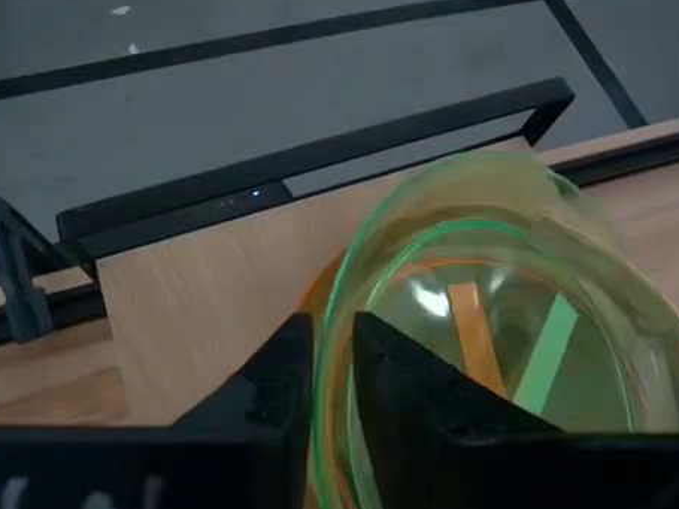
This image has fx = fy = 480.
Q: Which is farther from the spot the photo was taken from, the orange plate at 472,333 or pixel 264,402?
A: the orange plate at 472,333
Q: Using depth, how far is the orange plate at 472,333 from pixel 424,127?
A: approx. 8.2 centimetres
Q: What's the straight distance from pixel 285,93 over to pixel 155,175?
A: approx. 44.7 centimetres
